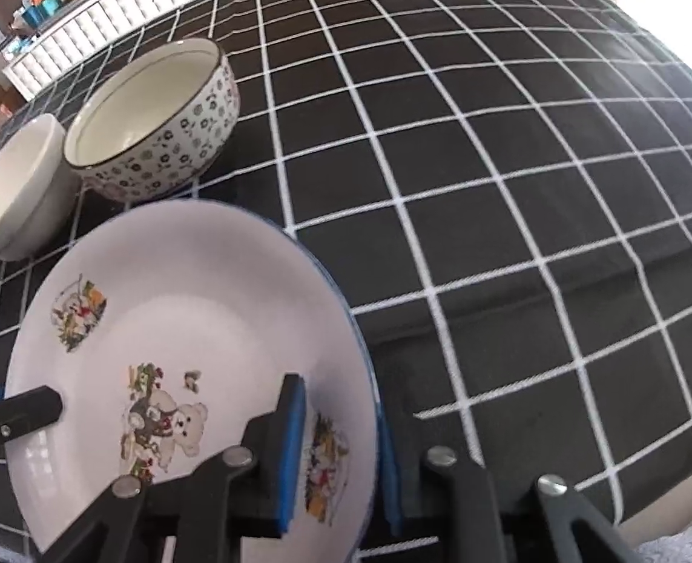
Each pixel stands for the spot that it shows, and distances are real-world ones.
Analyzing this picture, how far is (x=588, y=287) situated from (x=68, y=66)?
195.3 centimetres

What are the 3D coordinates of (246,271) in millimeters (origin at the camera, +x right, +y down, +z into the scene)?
(-37, -4, 135)

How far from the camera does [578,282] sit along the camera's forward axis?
14.4 centimetres

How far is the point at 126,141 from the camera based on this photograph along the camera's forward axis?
0.198 metres

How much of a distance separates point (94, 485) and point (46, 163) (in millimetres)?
183

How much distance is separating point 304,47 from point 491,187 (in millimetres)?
189

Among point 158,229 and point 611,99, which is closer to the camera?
point 158,229

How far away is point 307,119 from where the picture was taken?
0.690 feet

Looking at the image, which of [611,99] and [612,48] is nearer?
[611,99]

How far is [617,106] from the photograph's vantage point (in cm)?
18.4

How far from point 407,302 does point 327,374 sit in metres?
0.055

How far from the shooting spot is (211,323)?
143 mm

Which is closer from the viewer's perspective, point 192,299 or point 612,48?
point 192,299

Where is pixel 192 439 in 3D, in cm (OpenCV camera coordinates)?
(-6.2, 6.3, 13.1)

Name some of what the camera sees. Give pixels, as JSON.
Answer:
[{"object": "flowered bowl", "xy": [154, 128]}, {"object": "plain white bowl", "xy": [15, 188]}]

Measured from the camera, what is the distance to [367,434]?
97 mm

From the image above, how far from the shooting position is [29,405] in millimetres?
116

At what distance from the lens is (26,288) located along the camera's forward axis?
20.2 centimetres
